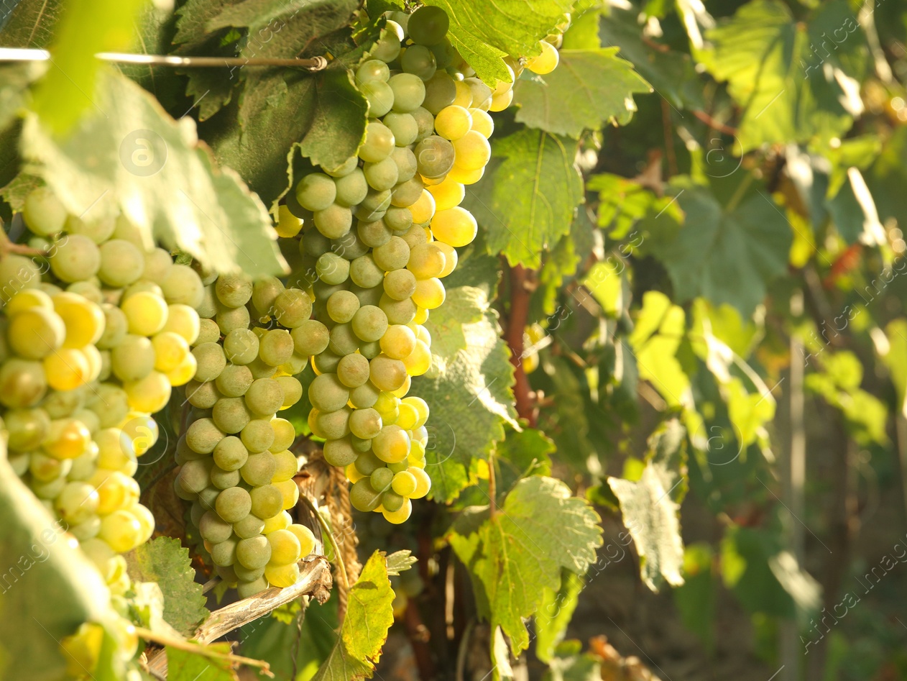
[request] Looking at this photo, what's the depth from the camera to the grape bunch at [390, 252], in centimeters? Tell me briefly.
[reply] Looks like 44.7cm.
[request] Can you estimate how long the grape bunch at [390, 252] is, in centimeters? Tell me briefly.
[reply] About 19.2cm.
